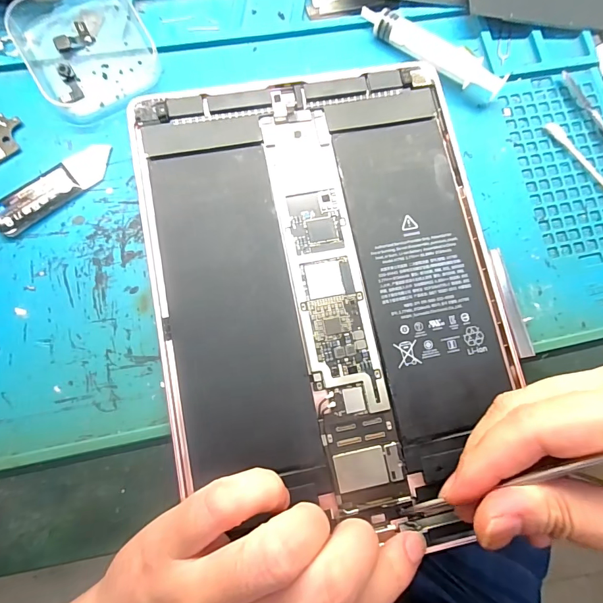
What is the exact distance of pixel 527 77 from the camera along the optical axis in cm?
23.1

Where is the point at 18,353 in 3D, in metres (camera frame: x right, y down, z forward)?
(-0.138, 0.026, 0.186)

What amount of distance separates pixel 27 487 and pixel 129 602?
74 millimetres

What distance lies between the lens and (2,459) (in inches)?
6.92

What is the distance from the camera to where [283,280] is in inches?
7.76

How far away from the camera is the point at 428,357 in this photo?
0.635 ft

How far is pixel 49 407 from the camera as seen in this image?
0.182m

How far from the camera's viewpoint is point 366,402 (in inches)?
7.40

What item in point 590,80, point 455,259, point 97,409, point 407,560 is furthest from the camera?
point 590,80

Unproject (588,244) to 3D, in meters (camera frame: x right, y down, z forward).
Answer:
(0.163, -0.032, 0.215)

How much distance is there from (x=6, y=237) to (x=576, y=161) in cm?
31.5

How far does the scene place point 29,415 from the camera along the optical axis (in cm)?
18.0

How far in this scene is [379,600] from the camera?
149 millimetres

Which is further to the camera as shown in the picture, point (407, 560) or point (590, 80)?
point (590, 80)

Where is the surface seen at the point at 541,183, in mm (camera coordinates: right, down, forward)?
(139, -68, 221)

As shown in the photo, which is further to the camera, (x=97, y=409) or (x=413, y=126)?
(x=413, y=126)

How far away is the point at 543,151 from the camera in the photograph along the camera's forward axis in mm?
224

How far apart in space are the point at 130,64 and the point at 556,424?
26.5 cm

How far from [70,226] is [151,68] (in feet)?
0.325

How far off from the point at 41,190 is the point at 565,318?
0.285 metres

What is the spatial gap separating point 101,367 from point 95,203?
86 millimetres

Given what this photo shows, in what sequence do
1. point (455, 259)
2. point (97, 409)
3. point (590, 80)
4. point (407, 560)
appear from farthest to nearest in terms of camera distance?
point (590, 80)
point (455, 259)
point (97, 409)
point (407, 560)
